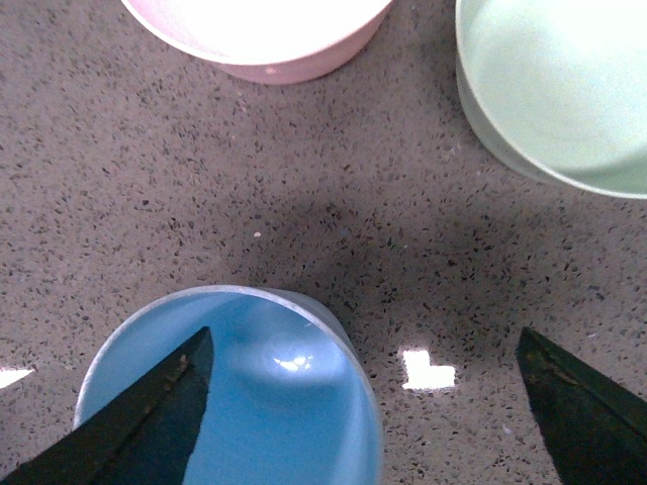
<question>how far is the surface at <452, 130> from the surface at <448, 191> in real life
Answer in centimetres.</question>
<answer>Roughly 2.5 centimetres in a straight line.</answer>
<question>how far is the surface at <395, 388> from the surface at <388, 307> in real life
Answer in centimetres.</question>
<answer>Roughly 3.3 centimetres in a straight line.</answer>
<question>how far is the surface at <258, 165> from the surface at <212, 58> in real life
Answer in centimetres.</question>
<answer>Roughly 5.3 centimetres in a straight line.</answer>
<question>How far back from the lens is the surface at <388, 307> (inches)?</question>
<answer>It's about 6.5 inches away.</answer>
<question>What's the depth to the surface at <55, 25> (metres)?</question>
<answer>That's 0.176 metres.</answer>
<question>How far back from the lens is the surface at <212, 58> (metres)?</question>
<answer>About 0.122 metres from the camera.</answer>
